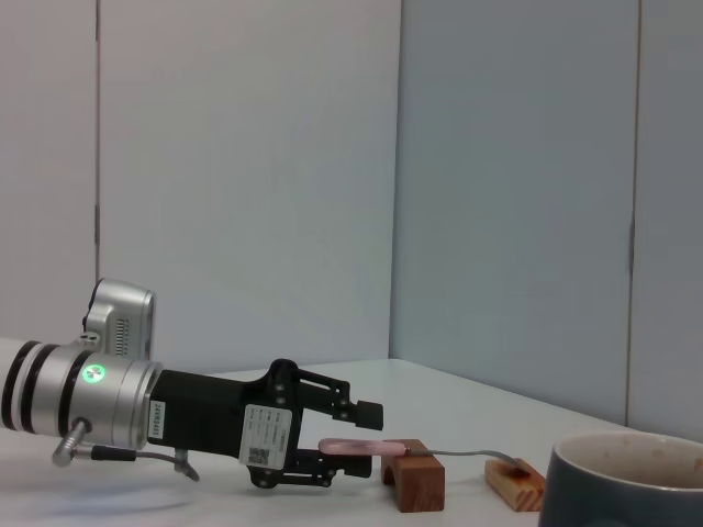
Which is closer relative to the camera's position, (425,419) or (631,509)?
(631,509)

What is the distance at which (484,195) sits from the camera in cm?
83.6

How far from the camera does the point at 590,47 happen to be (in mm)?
713

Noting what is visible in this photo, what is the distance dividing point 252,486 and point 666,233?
1.466 ft

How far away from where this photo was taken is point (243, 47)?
0.848m

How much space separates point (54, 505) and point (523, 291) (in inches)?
21.33

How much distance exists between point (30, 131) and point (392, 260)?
19.73 inches

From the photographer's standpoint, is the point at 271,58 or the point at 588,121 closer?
the point at 588,121

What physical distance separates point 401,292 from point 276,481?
54.5cm

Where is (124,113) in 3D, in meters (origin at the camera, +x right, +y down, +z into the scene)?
(-0.272, -0.176, 0.779)

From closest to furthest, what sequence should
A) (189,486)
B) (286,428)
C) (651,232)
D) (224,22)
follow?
1. (286,428)
2. (189,486)
3. (651,232)
4. (224,22)

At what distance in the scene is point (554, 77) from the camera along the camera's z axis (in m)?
0.751

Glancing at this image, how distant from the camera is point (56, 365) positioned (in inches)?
16.16

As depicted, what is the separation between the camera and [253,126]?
860 mm

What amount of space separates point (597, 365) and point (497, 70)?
37.2 cm

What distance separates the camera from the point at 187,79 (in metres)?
0.814

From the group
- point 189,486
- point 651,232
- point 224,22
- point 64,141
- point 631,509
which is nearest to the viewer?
point 631,509

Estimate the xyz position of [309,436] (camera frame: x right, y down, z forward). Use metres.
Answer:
(-0.044, 0.152, 0.591)

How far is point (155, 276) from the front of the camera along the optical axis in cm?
80.7

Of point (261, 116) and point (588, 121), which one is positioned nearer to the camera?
point (588, 121)

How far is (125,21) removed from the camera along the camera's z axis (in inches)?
30.48

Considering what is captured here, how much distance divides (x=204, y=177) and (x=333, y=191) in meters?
0.183

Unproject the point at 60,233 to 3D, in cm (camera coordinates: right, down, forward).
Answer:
(-33.4, -3.6, 75.2)
